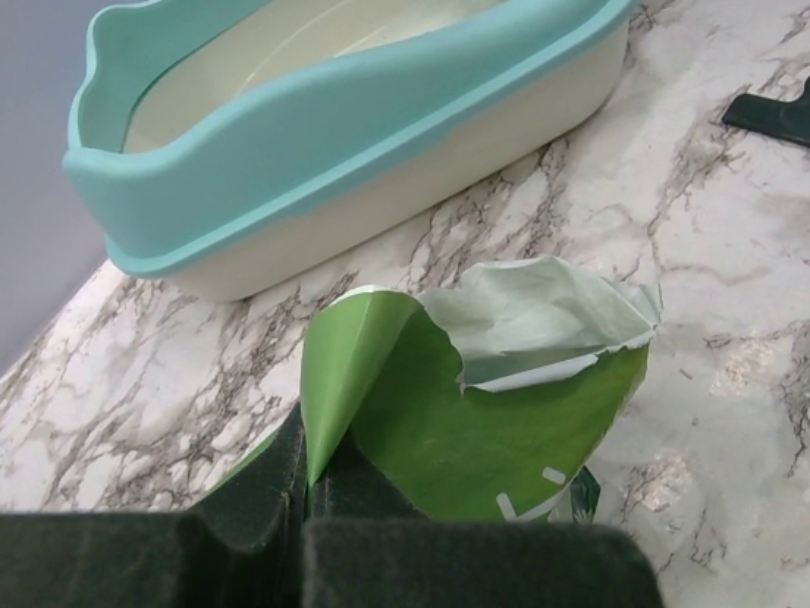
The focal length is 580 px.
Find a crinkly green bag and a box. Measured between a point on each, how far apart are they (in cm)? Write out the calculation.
Crinkly green bag: pixel (489, 411), depth ~ 16.2 cm
Box: pixel (357, 132), depth ~ 39.2 cm
Difference across the image ~ 16.6 cm
Depth difference = 39.2 - 16.2 = 23.0 cm
Straight-line distance = sqrt(difference across the image**2 + depth difference**2) = sqrt(16.6**2 + 23.0**2) = 28.4 cm
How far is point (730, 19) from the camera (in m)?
0.430
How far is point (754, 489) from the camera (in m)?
0.285
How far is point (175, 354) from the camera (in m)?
0.539
